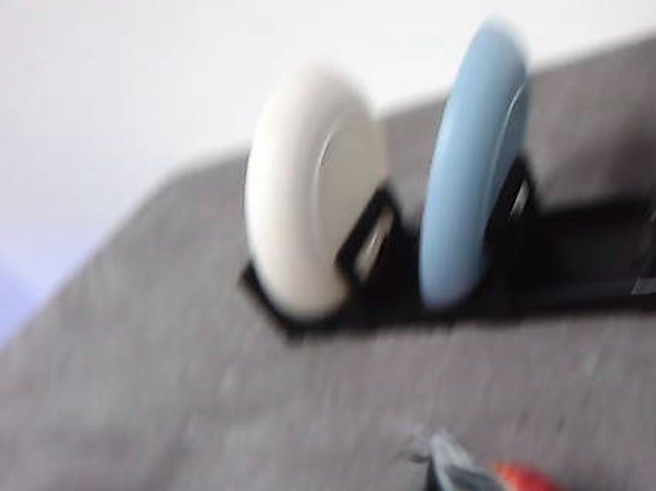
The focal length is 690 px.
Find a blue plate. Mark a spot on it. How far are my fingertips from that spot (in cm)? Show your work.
Where the fingertips would meet: at (431, 451), depth: about 13.4 cm
Blue plate: at (483, 125), depth: about 39.0 cm
Ahead = object depth - fingertip depth = 39.0 - 13.4 = 25.6 cm
Right of the fingertips: about 2.9 cm
Down from the fingertips: about -13.3 cm
Total distance = sqrt(ahead^2 + right^2 + down^2) = sqrt(25.6^2 + 2.9^2 + (-13.3)^2) = 29.0 cm
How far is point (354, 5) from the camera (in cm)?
83.0
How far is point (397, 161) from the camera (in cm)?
78.2
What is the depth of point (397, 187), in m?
0.737
